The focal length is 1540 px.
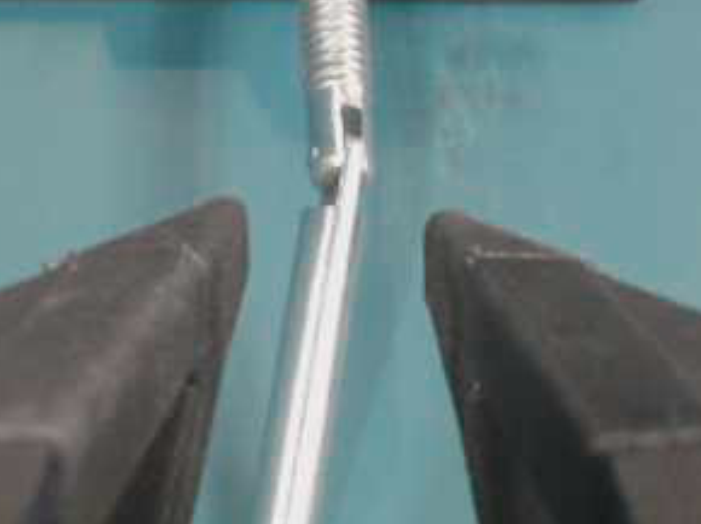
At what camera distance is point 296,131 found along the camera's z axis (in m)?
0.338

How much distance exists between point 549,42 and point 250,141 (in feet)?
0.258

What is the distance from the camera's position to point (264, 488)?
266 millimetres

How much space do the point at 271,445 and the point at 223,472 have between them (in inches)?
0.97

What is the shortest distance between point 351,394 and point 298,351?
0.035 m

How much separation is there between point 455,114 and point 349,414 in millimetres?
82

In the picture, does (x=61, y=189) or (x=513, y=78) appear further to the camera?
(x=513, y=78)

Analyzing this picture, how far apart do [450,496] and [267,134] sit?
0.092 meters

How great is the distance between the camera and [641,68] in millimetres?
361

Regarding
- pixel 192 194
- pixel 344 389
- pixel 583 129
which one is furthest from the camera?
pixel 583 129

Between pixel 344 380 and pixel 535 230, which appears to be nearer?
pixel 344 380

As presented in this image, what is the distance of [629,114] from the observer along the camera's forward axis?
35.2 cm

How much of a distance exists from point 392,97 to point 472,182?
0.029 metres

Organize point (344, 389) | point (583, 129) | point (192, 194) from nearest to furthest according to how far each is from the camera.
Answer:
point (344, 389), point (192, 194), point (583, 129)

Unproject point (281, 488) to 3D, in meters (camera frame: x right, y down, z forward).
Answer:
(-0.012, 0.038, 0.264)

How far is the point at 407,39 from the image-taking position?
358 mm

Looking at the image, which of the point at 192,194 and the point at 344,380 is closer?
the point at 344,380

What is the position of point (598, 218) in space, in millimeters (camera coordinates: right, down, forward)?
(54, -9, 334)

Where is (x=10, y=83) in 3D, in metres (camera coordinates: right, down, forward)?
(-0.075, -0.039, 0.337)

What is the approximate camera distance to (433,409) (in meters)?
0.301

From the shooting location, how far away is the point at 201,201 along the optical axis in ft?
1.063

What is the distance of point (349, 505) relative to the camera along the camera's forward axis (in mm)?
289

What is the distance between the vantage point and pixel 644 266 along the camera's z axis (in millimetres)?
328
